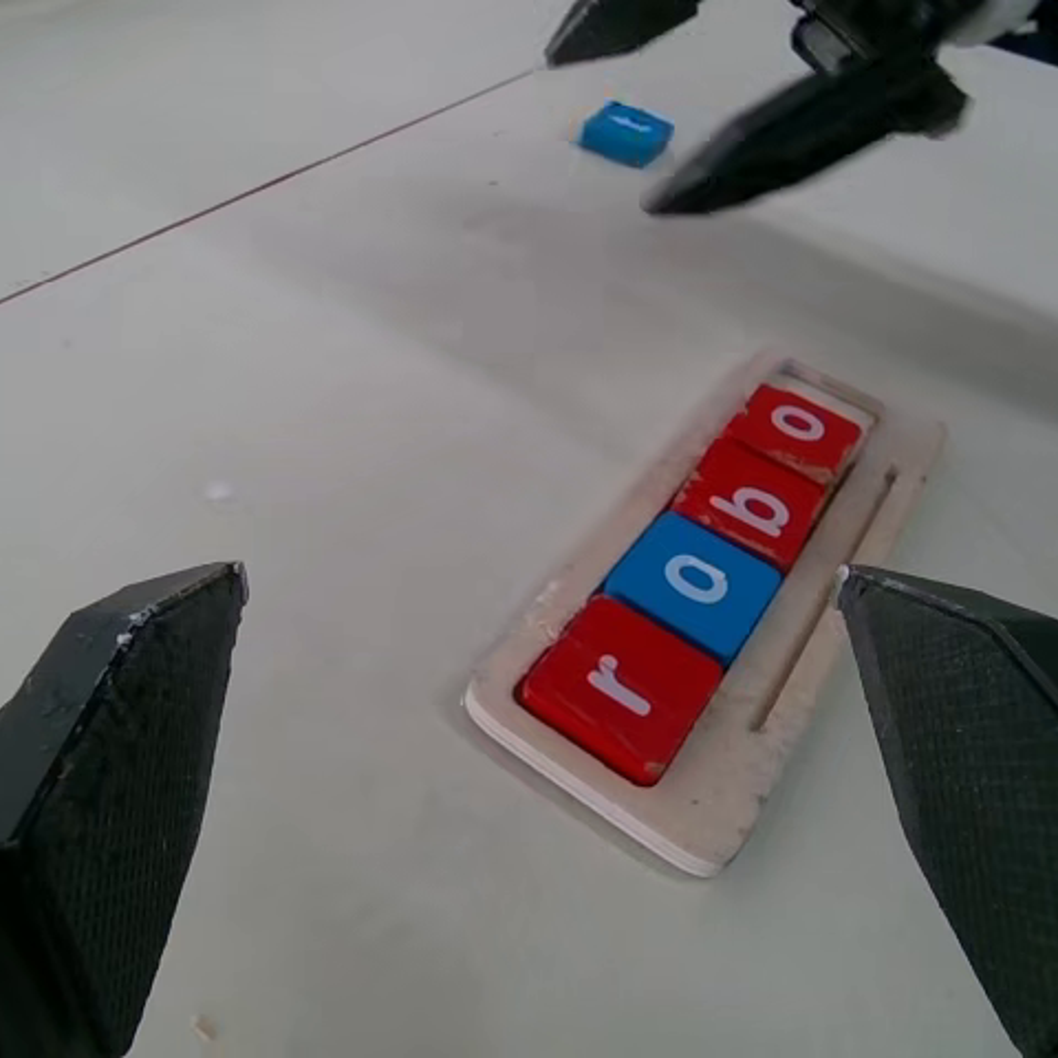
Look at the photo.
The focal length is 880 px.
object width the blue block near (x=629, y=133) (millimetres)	35
